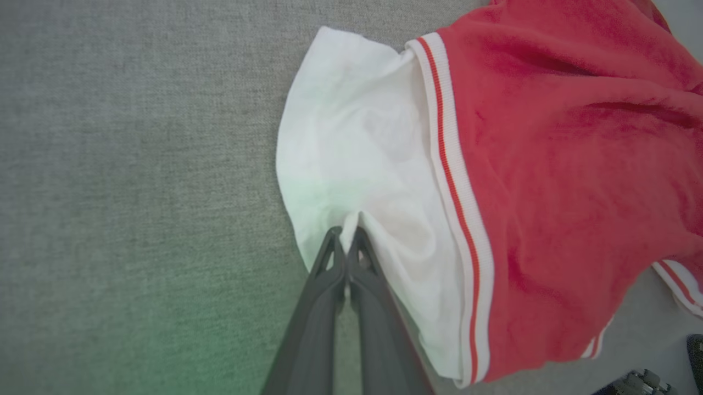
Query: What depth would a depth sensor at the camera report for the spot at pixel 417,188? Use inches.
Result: 4.8 inches or so.
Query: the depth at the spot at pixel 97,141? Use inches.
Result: 4.2 inches, roughly.
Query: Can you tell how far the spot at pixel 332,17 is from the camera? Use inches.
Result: Looks like 5.7 inches.
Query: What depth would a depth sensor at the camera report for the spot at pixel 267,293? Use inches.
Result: It's roughly 4.4 inches from the lens.
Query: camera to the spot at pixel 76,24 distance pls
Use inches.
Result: About 4.3 inches.
